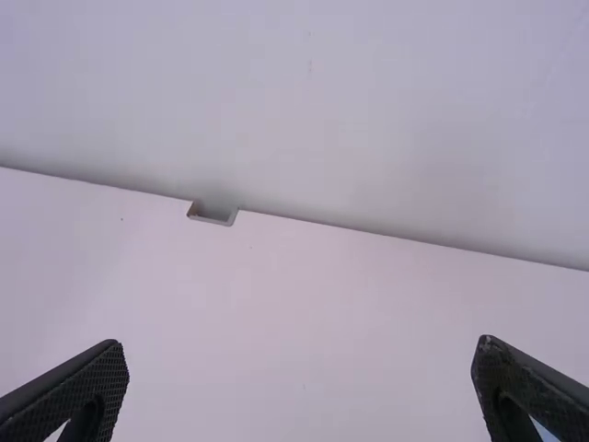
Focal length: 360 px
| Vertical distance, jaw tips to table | 0.268 m. |
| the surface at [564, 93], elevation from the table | 0.206 m. |
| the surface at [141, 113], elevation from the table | 0.114 m. |
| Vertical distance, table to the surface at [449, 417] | 0.000 m. |
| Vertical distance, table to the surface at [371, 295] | 0.000 m. |
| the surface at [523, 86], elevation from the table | 0.208 m. |
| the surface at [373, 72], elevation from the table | 0.201 m. |
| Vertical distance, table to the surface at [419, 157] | 0.115 m. |
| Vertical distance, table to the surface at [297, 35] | 0.226 m. |
